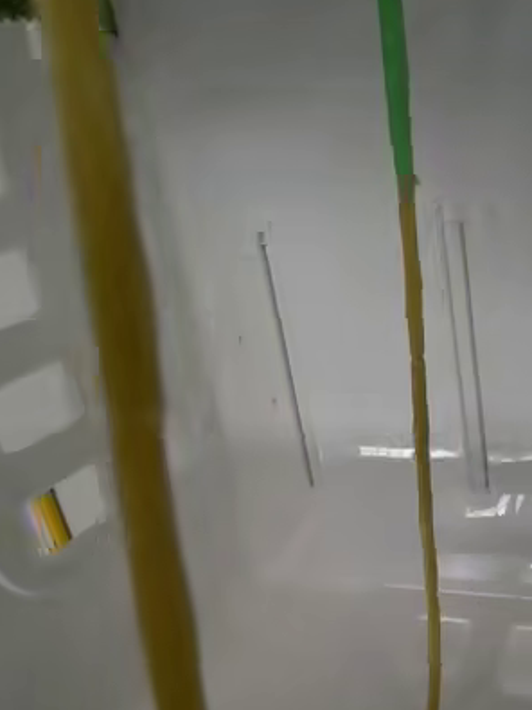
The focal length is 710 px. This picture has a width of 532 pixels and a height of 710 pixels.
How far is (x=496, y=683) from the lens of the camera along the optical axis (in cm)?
16.1

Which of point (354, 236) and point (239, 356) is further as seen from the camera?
point (239, 356)

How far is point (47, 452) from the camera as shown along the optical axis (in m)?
0.159

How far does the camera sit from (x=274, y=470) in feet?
0.684

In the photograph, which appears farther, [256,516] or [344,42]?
[256,516]

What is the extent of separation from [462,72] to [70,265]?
9.6cm

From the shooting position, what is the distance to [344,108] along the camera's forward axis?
0.549 ft

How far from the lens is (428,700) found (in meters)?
0.162

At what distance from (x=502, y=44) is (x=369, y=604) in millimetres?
145

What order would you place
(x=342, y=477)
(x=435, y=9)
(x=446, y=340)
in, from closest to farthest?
(x=435, y=9) < (x=446, y=340) < (x=342, y=477)

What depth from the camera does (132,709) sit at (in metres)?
0.173

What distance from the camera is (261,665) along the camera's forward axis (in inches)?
7.29

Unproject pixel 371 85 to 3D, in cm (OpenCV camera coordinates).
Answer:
(2.4, -6.0, 16.3)

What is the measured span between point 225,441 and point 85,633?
70 millimetres

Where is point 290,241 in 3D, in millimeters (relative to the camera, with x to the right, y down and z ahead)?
(6, -28, 184)

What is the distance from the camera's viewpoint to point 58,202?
0.166 m

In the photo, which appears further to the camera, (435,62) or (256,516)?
(256,516)

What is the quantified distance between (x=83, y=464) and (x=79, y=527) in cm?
1.5

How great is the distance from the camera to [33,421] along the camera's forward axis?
0.157 meters

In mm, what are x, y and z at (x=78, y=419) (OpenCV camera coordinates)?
(-44, 15, 167)

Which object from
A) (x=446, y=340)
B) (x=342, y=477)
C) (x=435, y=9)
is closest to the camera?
(x=435, y=9)

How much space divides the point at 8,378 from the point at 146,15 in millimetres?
96

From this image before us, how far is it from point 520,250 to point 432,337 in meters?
0.029
